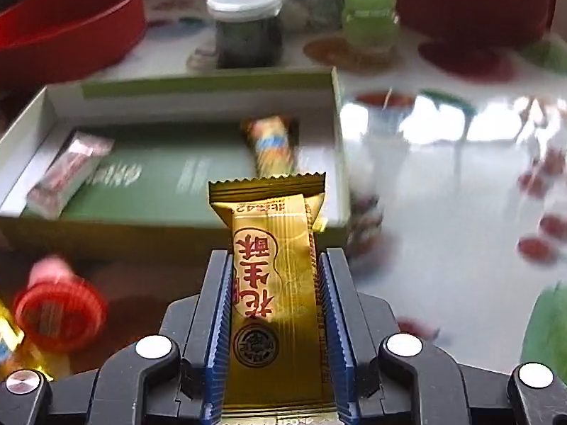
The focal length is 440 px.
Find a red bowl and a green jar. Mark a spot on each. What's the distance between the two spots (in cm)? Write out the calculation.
Red bowl: at (66, 32), depth ≈ 38.7 cm
Green jar: at (370, 17), depth ≈ 38.4 cm
Gap in the image plane ≈ 29.3 cm
Depth gap = 38.7 − 38.4 = 0.3 cm
Total distance = √(gap in the image plane² + depth gap²) = √(29.3² + 0.3²) = 29.3 cm
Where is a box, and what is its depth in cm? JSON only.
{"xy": [176, 129], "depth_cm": 33.2}
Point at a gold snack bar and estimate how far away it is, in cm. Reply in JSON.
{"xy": [279, 359], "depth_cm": 10.1}
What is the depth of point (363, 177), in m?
0.277
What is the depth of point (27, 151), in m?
0.314
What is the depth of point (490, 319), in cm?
18.8
